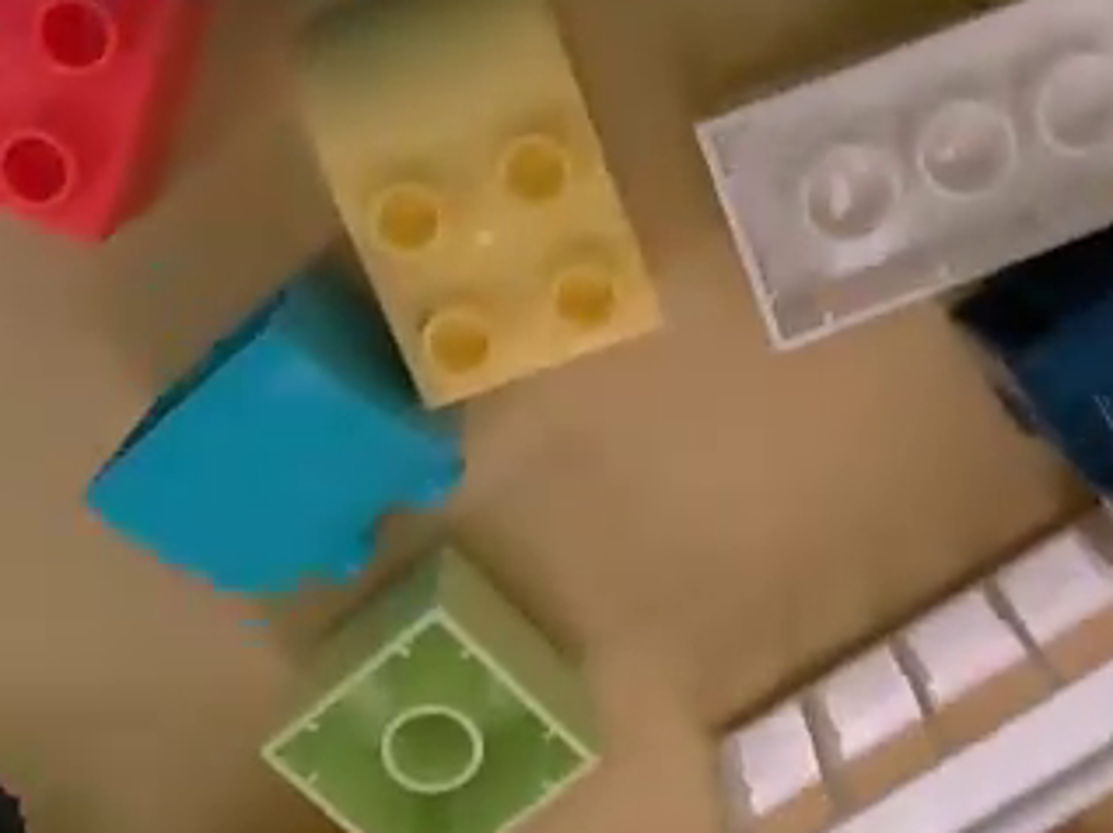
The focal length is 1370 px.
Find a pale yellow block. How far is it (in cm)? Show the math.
Pixel: (477, 166)
Edges: (345, 220), (594, 127)
Size in pixels = sqrt((594 - 345)**2 + (220 - 127)**2) = 266 px
Physical size ~ 3.3 cm
Depth = focal length * physical size / size in pixels = 1370 * 3.3 / 266 = 17.0 cm
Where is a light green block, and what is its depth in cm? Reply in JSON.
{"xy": [435, 722], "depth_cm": 18.9}
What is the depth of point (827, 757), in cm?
19.7
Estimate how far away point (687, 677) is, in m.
0.21
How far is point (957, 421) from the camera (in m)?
0.20
